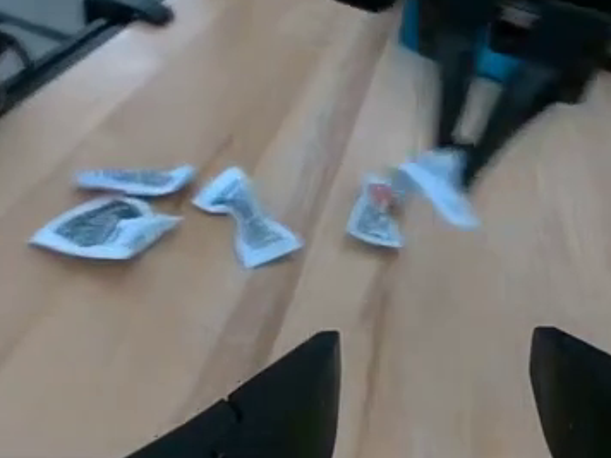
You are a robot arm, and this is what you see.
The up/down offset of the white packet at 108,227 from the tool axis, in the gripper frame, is 2.5 cm down.
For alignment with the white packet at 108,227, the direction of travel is left.
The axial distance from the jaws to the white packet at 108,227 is 15.3 cm.
